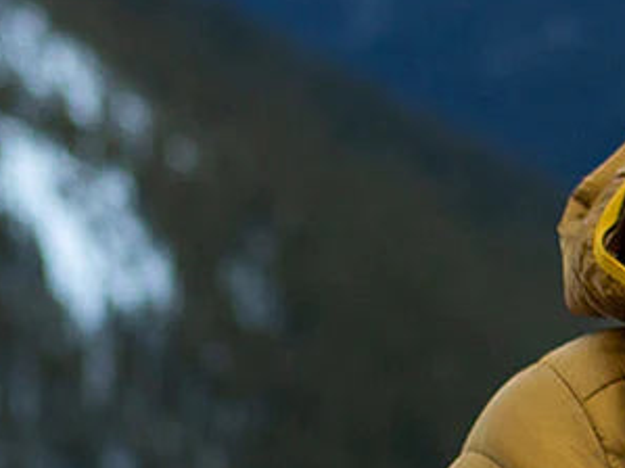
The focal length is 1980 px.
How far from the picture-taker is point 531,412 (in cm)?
325

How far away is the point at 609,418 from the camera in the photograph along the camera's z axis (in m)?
3.21

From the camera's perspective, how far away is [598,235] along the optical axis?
3.30m

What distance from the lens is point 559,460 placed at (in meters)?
3.18
